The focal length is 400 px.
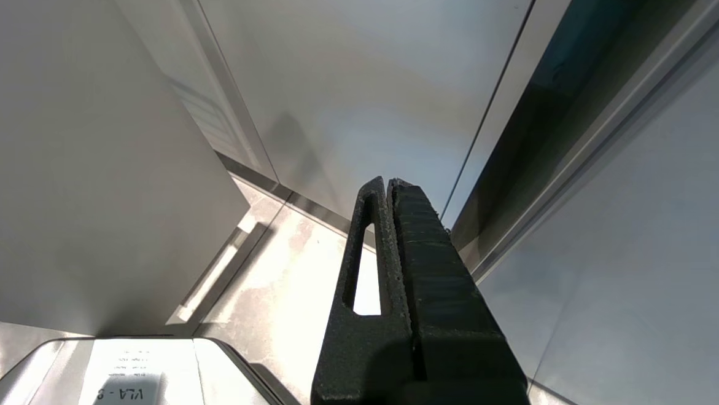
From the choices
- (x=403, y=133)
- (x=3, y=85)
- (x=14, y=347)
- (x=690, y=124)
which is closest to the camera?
(x=690, y=124)

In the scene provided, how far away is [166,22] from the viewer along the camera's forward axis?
46.2cm

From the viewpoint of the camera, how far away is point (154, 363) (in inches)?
20.08

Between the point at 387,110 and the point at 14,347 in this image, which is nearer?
the point at 387,110

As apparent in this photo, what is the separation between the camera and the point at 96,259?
1.543ft

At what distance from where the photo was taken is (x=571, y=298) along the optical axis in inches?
12.94

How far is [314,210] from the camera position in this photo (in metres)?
0.845

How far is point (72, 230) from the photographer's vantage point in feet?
1.375

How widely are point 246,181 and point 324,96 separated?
0.510 meters

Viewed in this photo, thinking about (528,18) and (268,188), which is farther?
(268,188)

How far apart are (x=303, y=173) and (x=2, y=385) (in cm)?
49.1

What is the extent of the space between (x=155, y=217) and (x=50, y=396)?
25.4 cm

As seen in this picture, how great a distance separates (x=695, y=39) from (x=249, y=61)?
0.400 m

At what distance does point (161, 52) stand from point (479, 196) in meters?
0.459

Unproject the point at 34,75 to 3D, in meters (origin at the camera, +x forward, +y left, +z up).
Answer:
(0.317, 0.263, 0.102)

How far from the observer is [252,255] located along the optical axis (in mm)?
822

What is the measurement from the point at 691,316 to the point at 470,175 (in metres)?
0.214

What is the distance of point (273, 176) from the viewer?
0.745m

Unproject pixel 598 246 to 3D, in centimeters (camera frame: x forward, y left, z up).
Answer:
(26.0, -15.8, -2.9)

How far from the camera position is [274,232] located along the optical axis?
0.835 meters

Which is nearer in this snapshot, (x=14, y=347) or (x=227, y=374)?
(x=227, y=374)

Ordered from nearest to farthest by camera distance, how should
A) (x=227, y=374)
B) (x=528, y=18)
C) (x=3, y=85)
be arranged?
(x=528, y=18) < (x=3, y=85) < (x=227, y=374)

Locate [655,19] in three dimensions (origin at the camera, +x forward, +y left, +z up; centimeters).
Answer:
(18.0, -13.5, 8.3)
